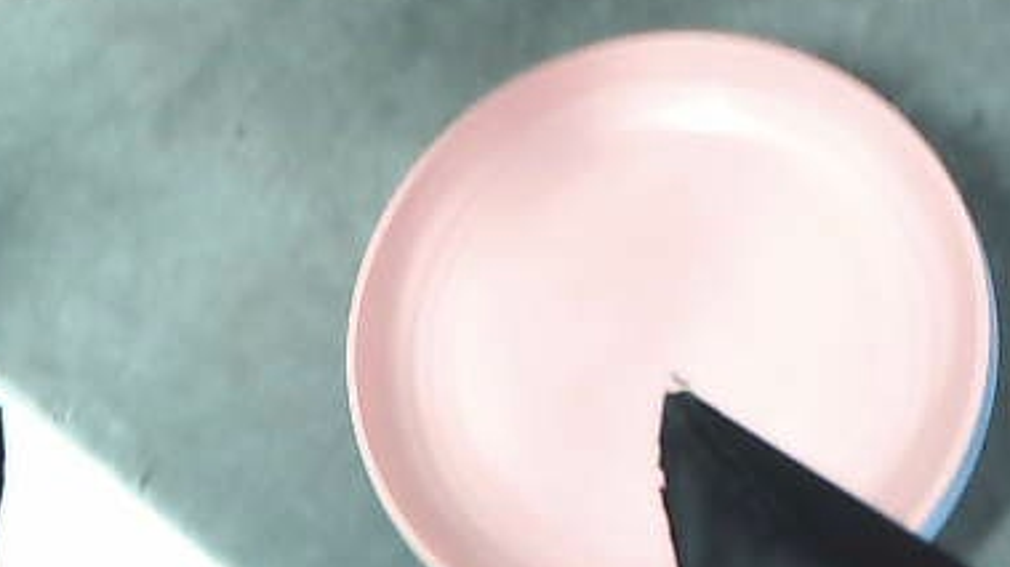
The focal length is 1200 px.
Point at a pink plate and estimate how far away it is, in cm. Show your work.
Position in the image: (707, 211)
Endpoints: (383, 499), (948, 176)
Span in the image = sqrt((948 - 383)^2 + (499 - 176)^2) = 651 px
True span: about 20.2 cm
Depth = focal length * true span / span in the image = 1200 * 20.2 / 651 = 37.2 cm
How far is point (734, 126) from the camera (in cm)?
41.4
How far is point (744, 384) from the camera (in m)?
0.38
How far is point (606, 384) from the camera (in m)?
0.40
